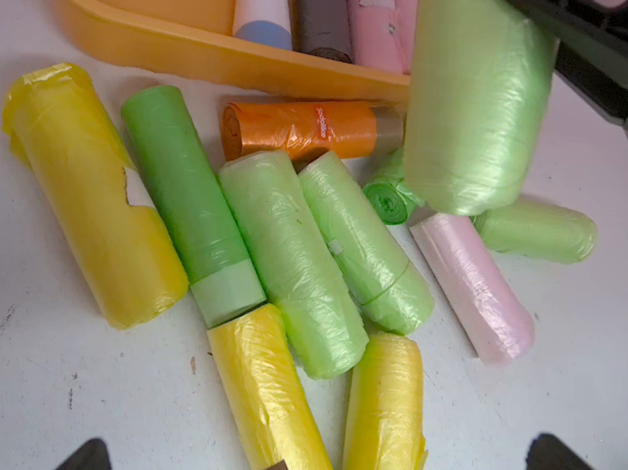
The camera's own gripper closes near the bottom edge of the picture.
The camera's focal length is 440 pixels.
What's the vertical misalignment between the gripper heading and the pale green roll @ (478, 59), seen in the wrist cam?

Go 6.3 centimetres up.

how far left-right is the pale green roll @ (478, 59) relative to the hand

For the pale green roll @ (478, 59): 6.3 centimetres right.

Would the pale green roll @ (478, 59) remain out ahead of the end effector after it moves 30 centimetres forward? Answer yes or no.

no

